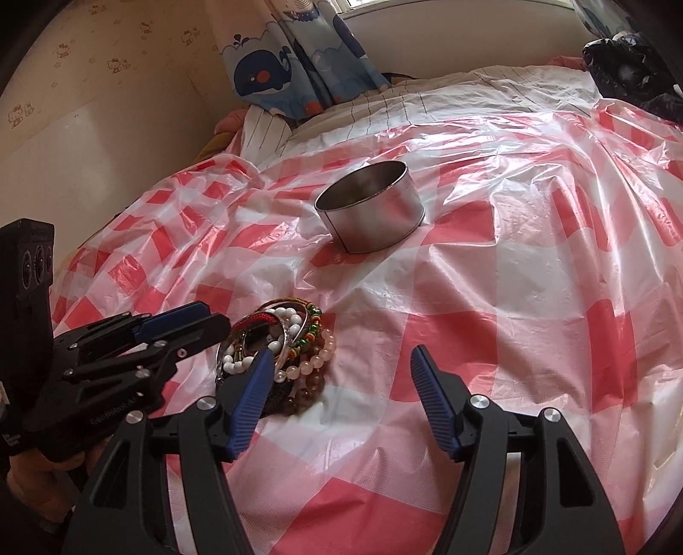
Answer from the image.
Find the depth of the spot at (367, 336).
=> 17 centimetres
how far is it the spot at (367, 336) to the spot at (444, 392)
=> 9 centimetres
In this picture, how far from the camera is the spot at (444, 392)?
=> 8 centimetres
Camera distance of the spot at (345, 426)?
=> 13 centimetres
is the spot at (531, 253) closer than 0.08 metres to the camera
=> no
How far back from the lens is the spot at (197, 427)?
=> 6 centimetres
